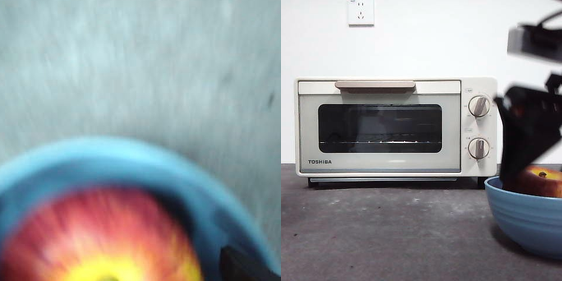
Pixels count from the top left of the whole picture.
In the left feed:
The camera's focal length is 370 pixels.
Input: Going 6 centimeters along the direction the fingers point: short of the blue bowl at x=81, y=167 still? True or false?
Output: false
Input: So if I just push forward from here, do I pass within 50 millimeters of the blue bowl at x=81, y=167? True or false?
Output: true
